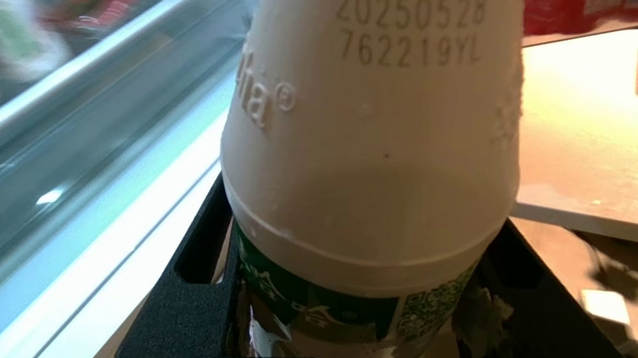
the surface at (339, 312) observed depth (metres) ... 0.079
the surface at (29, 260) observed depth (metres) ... 0.363
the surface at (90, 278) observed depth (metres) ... 0.326
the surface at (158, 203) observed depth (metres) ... 0.373
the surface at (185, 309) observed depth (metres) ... 0.078
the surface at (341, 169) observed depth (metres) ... 0.063
